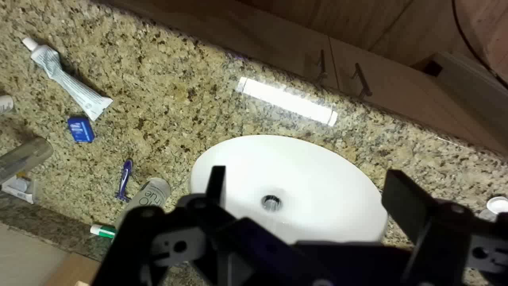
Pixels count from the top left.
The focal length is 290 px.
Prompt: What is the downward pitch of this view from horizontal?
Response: 59°

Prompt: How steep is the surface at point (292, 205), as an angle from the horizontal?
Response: 6°

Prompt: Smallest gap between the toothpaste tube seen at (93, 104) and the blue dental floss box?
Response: 3.8 centimeters

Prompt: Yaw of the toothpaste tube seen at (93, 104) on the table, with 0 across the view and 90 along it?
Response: 45°

